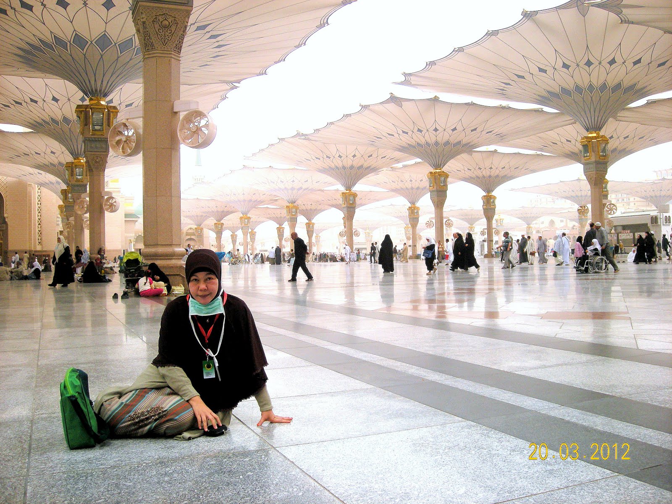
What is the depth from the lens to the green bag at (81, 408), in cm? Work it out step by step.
Opposite edges: (65, 373), (94, 446)
True size parallel to the image plane ≈ 29.1 cm
Apparent size = √((94 − 65)² + (446 − 373)²) = 79 px
Focal length ≈ 580 px
Depth = focal length × true size / apparent size = 580 × 29.1 / 79 = 213.6 cm
